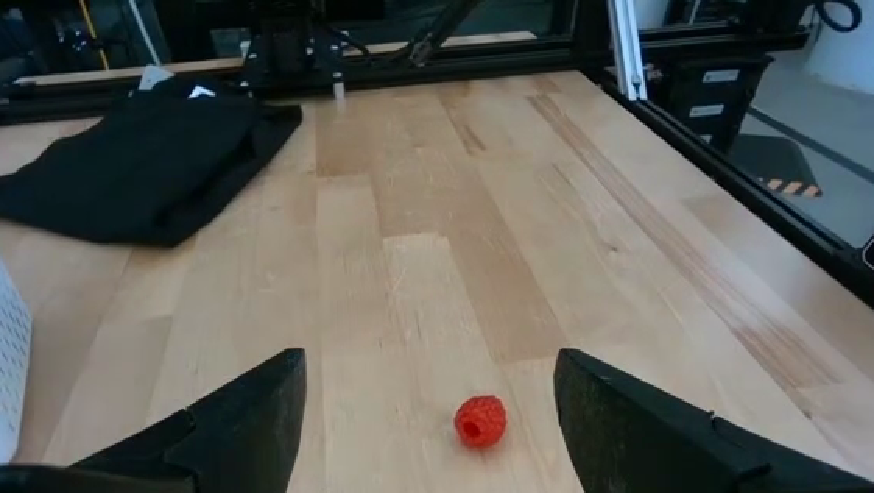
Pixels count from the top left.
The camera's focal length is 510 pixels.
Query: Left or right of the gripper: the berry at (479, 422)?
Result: Right
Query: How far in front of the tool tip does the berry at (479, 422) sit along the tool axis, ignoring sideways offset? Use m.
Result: 0.099 metres
